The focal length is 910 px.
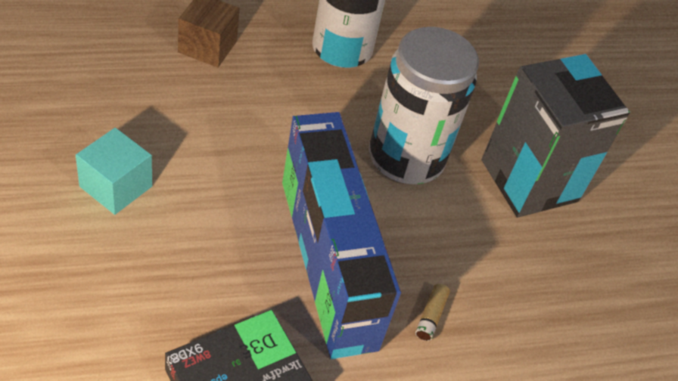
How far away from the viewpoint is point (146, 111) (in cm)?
84.9

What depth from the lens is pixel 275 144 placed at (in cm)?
84.7

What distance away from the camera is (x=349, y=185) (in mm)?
711

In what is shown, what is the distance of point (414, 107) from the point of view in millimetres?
759

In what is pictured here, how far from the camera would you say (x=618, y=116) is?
75.9 centimetres

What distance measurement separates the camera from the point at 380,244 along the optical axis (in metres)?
0.680

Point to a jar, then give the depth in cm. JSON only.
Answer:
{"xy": [423, 104], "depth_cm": 75.3}

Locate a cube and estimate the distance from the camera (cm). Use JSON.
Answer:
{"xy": [114, 170], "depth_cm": 74.6}

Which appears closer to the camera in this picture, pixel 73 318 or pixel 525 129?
pixel 73 318

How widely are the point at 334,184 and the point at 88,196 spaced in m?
0.223

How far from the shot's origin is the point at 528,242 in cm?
81.9

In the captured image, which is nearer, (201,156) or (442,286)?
(442,286)

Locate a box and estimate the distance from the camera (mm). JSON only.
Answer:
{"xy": [338, 236], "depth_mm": 679}

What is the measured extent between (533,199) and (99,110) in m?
0.406

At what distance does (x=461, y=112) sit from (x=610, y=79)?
0.276 meters

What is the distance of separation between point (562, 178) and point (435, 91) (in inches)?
6.02

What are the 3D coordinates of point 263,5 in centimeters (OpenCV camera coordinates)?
(-8.0, -19.7, 96.6)

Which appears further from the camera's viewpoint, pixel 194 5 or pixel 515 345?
pixel 194 5

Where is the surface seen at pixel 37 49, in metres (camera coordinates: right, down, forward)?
(-0.292, -0.137, 0.878)

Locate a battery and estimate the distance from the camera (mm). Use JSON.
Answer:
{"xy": [432, 312], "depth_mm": 740}

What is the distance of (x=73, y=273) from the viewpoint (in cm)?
73.0
